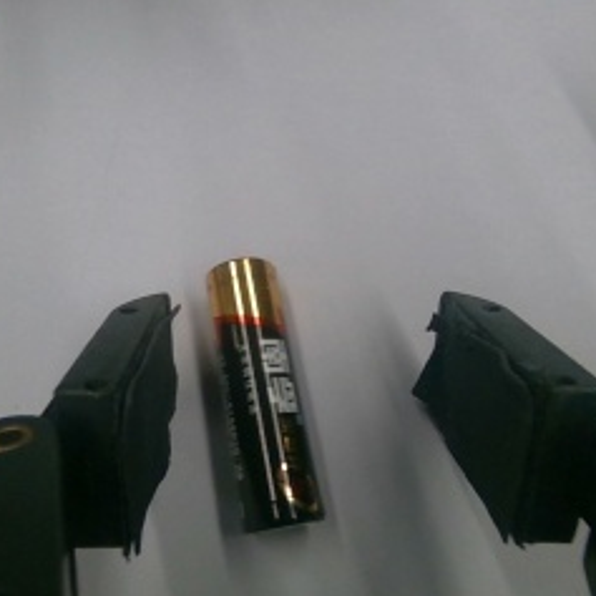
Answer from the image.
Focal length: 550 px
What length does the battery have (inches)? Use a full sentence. The longest measurement of the battery is around 1.9 inches.
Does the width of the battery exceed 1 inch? Nope.
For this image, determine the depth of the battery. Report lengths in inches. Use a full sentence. The battery lies at roughly 3.7 inches from the camera.
